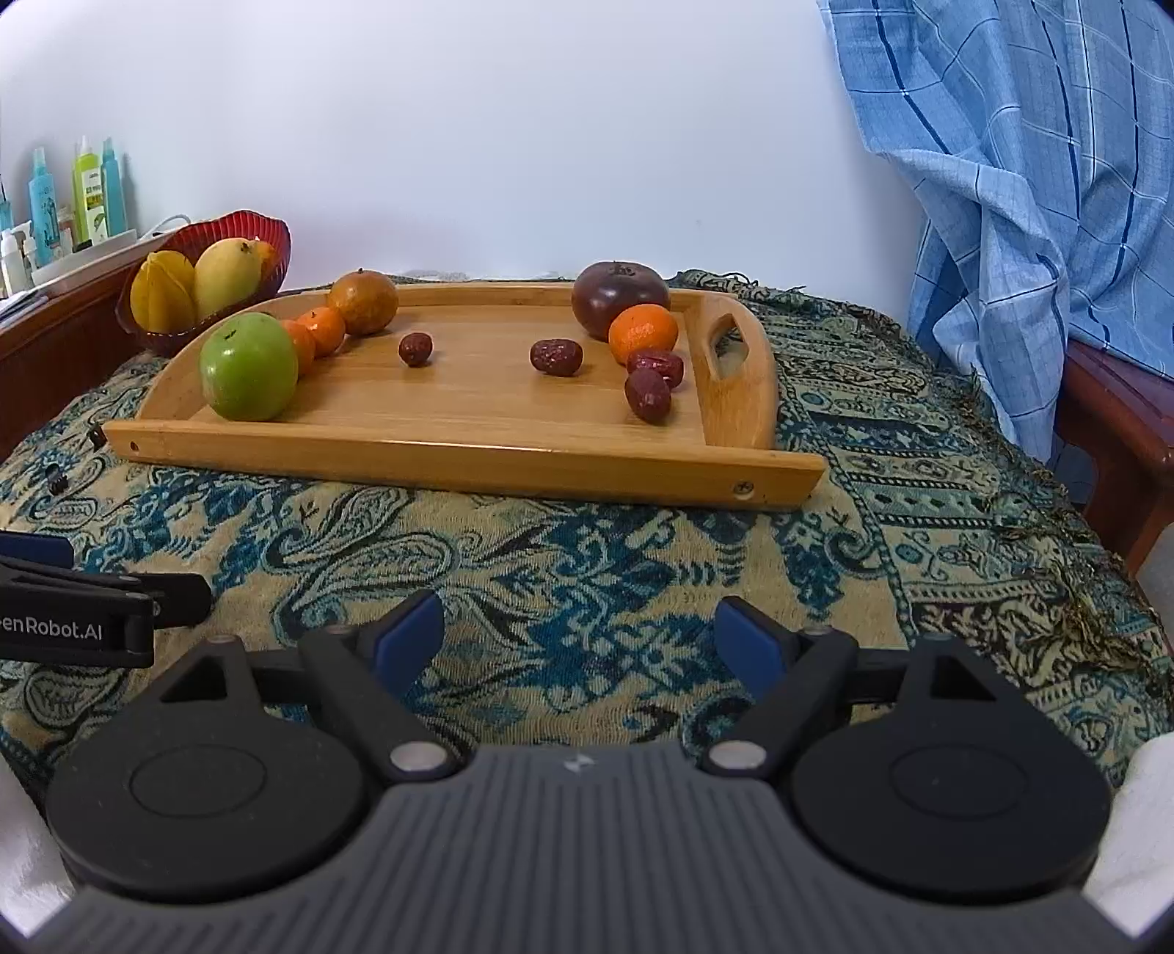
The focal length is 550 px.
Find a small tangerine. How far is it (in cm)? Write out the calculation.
Position in the image: (644, 331)
Edge pixels: (608, 343), (676, 320)
Size in pixels = sqrt((676 - 608)^2 + (343 - 320)^2) = 72 px
Physical size ≈ 4.1 cm
Distance = focal length * physical size / size in pixels = 550 * 4.1 / 72 = 31.3 cm
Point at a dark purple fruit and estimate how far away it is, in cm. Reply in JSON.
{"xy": [621, 298], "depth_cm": 32.7}
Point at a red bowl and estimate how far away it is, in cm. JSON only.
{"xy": [221, 224], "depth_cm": 52.2}
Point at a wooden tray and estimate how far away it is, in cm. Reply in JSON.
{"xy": [470, 459], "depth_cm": 21.0}
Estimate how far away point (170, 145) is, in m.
0.557
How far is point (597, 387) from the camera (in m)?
0.291
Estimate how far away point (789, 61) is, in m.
0.482
